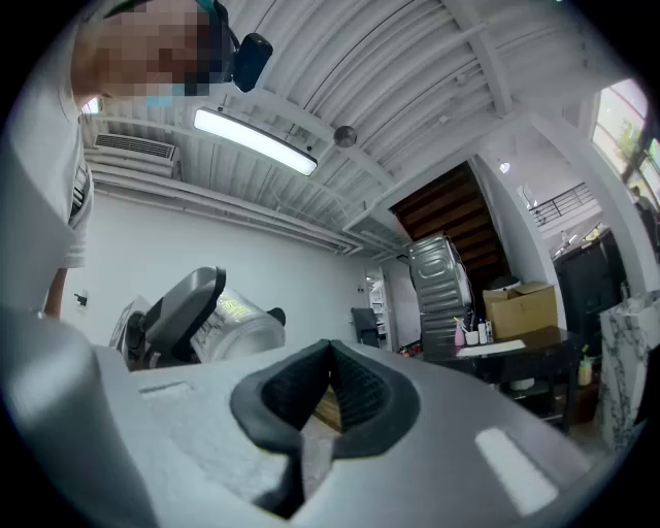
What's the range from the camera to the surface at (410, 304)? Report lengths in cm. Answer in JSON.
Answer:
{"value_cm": 391.1}
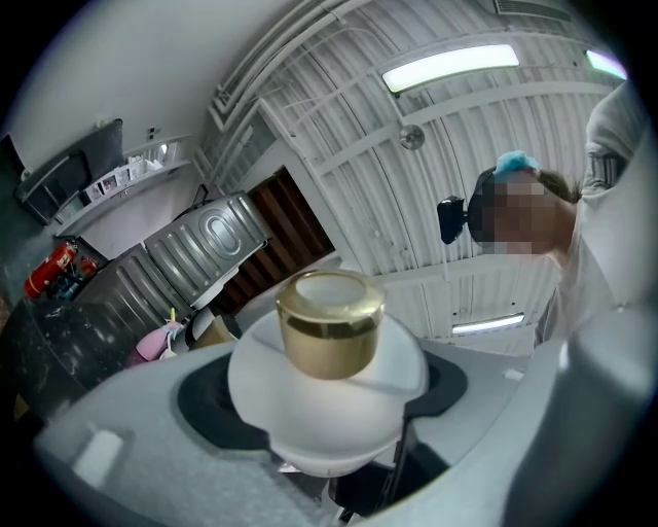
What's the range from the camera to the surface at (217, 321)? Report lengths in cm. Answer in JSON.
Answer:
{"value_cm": 97.4}
